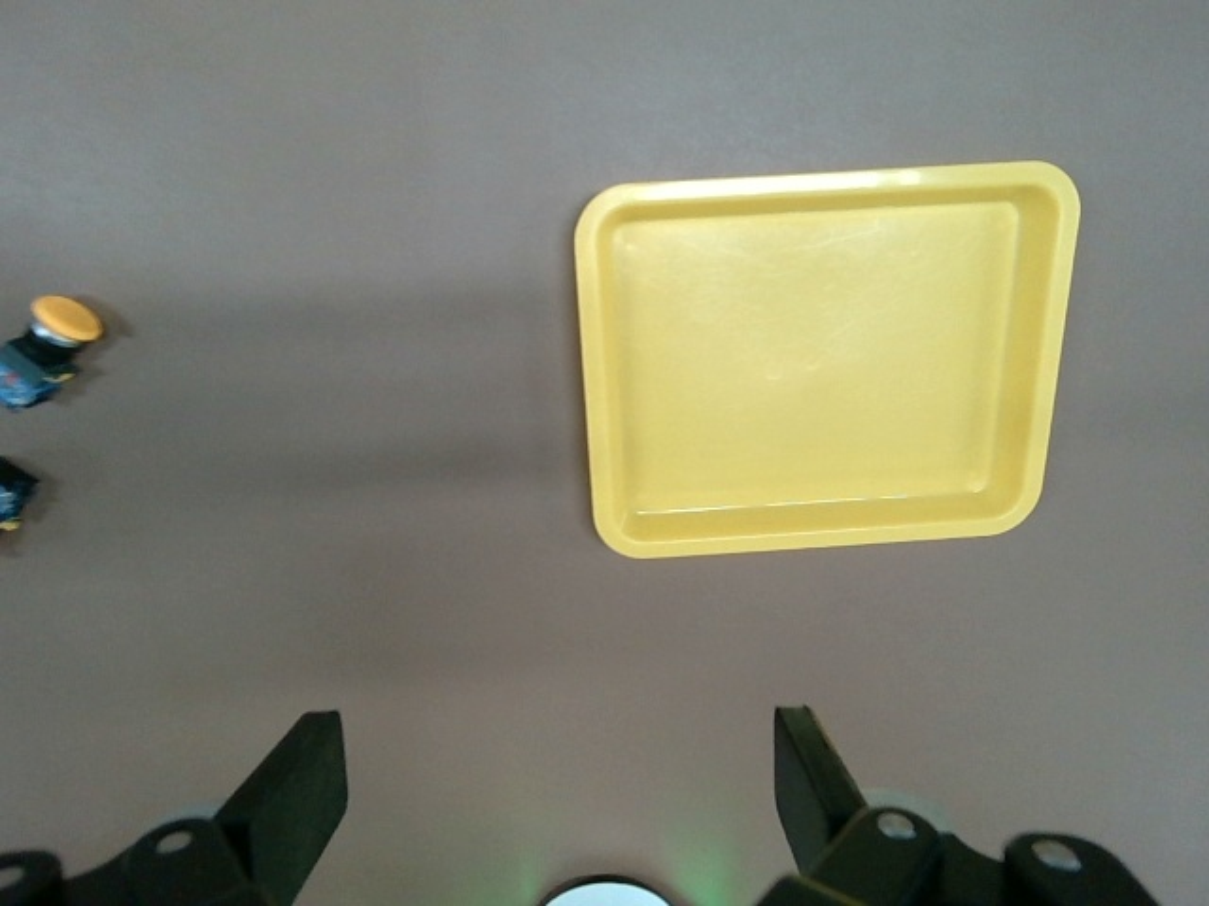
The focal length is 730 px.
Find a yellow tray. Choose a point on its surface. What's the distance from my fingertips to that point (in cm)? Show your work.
Where the fingertips would meet: at (560, 722), depth: about 16.4 cm
Yellow tray: at (822, 359), depth: about 53.0 cm
Forward = object depth - fingertip depth = 53.0 - 16.4 = 36.6 cm
Right of the fingertips: about 16.6 cm
Down from the fingertips: about -13.0 cm
Straight-line distance = sqrt(forward^2 + right^2 + down^2) = sqrt(36.6^2 + 16.6^2 + (-13.0)^2) = 42.2 cm
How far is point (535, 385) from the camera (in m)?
0.53
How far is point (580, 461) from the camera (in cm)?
54.8
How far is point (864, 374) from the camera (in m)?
0.54
